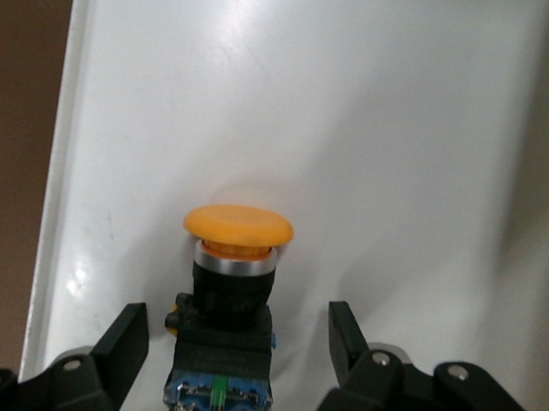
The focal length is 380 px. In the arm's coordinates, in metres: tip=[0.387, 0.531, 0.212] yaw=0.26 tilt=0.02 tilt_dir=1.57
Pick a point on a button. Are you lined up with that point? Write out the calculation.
Button: pixel (233, 283)
Going straight down, the gripper lands at: (237, 314)
Offset right in the image ≈ 0.001 m
Offset up in the image ≈ 0.028 m
Image right, in the arm's axes = (cos(yaw), sin(yaw)) = (cos(0.26), sin(0.26)) = (0.966, 0.257)
Image up, in the arm's axes = (-sin(yaw), cos(yaw)) = (-0.257, 0.966)
Move = offset right × image right + offset up × image up = 0.001 × (0.966, 0.257) + 0.028 × (-0.257, 0.966) = (-0.006, 0.027) m
Target = tip + move = (0.387, 0.531) + (-0.006, 0.027) = (0.381, 0.558) m
Length of the move = √((-0.006)² + 0.027²) = 0.028 m
Lined up (within 0.02 m)? 0.028 ≥ 0.02, so no
